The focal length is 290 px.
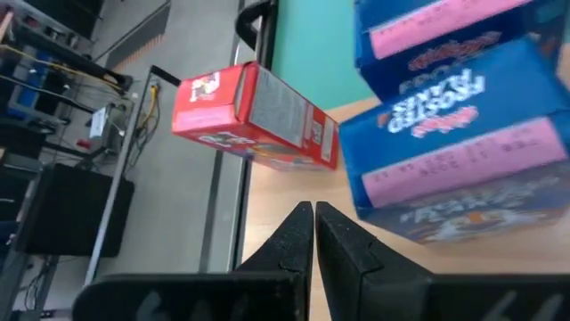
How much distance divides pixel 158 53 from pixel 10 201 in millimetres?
1743

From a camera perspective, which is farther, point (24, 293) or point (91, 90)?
point (91, 90)

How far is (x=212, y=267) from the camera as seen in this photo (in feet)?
5.168

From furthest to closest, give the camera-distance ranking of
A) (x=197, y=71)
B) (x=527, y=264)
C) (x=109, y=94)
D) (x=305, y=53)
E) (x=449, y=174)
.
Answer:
(x=109, y=94) > (x=197, y=71) > (x=305, y=53) > (x=527, y=264) > (x=449, y=174)

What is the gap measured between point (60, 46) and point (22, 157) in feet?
4.296

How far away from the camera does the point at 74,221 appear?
199.8 cm

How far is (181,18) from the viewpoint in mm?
2793

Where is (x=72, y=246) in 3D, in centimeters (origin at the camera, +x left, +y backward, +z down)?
(148.6, -197.2, 57.5)

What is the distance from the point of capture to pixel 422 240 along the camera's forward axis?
0.569 ft

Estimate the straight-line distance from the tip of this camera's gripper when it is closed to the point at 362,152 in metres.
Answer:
0.029

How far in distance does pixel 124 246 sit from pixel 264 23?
228.8cm

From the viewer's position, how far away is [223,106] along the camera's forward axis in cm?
17.1

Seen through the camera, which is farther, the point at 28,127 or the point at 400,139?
the point at 28,127

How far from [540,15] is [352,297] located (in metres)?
0.112

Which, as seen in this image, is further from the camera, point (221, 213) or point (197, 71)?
point (197, 71)

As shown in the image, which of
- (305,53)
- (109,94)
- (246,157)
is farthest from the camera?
(109,94)

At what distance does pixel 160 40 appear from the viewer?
9.619 feet

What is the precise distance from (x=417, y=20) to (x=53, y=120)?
432.1cm

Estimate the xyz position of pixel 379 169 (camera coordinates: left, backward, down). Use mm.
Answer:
(-32, -100, 2)

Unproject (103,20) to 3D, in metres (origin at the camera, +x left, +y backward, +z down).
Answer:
(2.844, -4.415, -2.212)

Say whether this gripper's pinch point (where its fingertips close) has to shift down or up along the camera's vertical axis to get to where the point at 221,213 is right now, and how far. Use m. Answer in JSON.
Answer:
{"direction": "down", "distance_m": 0.271}

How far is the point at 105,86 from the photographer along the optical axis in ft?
10.602

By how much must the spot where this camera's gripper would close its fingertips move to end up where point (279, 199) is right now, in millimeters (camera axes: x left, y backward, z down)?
(18, -176, 16)

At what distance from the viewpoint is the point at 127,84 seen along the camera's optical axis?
3.037 m

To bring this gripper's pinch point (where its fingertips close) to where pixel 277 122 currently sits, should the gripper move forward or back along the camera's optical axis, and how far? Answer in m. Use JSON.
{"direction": "forward", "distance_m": 0.078}

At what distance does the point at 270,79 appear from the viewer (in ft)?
0.591

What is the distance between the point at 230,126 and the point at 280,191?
128 millimetres
